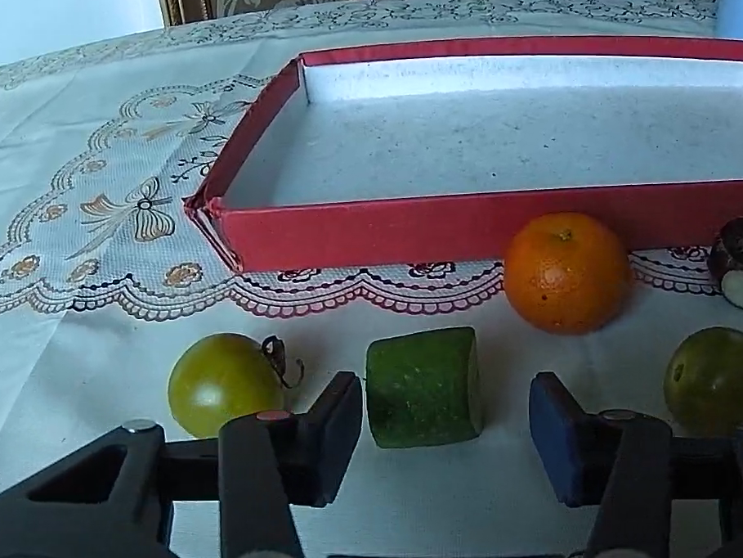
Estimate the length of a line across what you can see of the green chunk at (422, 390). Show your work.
True span: about 3.1 cm
Edges: (418, 332), (427, 446)
Apparent span = sqrt((427 - 418)^2 + (446 - 332)^2) = 114 px
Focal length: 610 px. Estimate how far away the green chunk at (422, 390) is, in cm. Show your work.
Distance = focal length * true span / apparent span = 610 * 3.1 / 114 = 16.6 cm
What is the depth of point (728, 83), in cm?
38.2
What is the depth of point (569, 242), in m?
0.196
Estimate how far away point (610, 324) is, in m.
0.207
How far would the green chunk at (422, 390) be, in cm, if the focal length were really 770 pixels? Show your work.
Distance = focal length * true span / apparent span = 770 * 3.1 / 114 = 20.9 cm
